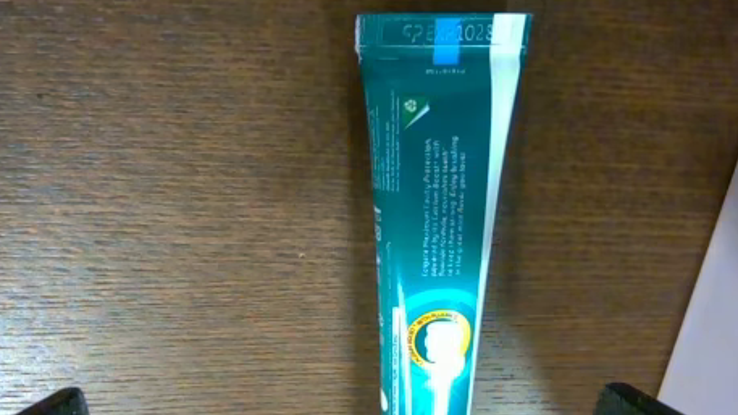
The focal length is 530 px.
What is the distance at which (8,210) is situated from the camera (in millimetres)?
121

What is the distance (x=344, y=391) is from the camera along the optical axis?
143 mm

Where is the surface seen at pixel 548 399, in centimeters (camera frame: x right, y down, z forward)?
(5.1, 5.5, 14.8)

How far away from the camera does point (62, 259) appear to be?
0.412 ft

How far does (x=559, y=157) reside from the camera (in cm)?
12.4

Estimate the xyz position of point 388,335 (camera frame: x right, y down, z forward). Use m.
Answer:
(0.004, 0.030, 0.120)

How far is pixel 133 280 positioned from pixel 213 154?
0.040 meters

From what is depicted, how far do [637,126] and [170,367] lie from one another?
131mm

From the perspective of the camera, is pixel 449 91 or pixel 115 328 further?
pixel 115 328

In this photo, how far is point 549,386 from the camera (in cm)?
14.7

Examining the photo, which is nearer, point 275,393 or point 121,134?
point 121,134

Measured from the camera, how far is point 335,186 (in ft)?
0.404

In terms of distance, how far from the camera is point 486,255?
118 millimetres

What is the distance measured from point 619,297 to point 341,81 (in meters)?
0.091

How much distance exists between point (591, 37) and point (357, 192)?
61 mm

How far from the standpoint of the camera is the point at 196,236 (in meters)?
0.126

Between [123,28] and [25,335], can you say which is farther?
[25,335]

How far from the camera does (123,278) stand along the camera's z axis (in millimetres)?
128

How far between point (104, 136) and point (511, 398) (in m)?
0.126

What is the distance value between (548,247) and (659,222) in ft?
0.091

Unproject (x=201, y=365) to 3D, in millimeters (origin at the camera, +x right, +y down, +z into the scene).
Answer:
(-45, 43, 138)
